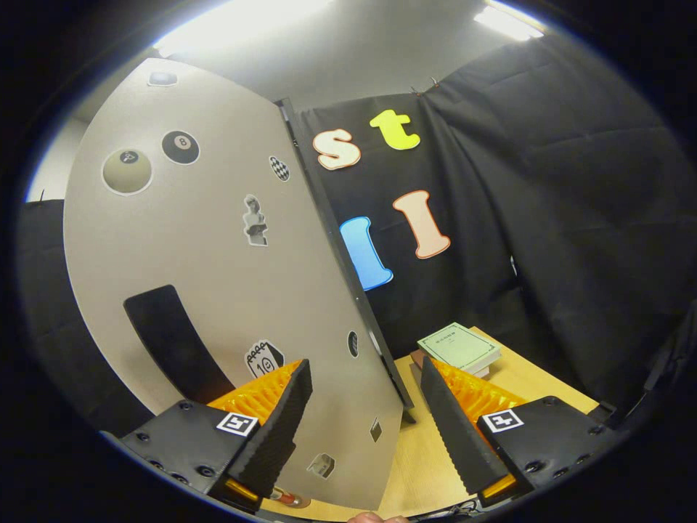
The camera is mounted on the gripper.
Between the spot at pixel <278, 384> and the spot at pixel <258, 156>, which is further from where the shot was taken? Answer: the spot at pixel <258, 156>
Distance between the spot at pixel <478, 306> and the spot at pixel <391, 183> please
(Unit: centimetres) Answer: 73.9 cm
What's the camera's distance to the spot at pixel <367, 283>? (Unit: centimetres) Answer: 90.7 cm
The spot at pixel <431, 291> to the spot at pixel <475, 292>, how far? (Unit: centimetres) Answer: 21.5 cm
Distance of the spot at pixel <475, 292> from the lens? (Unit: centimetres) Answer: 92.4 cm
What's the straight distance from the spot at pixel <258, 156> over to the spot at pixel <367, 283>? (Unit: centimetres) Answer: 72.7 cm
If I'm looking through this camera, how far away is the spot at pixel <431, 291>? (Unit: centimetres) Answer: 94.6 cm
